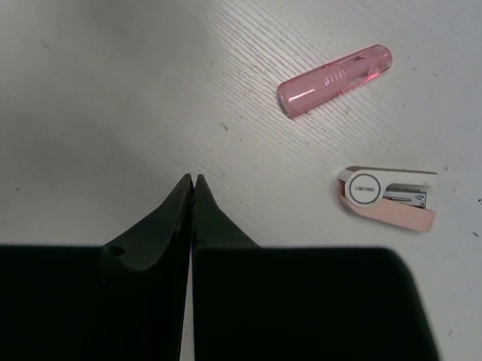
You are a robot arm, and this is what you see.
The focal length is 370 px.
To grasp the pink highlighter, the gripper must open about 2.3 centimetres.
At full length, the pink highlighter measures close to 8.7 centimetres.
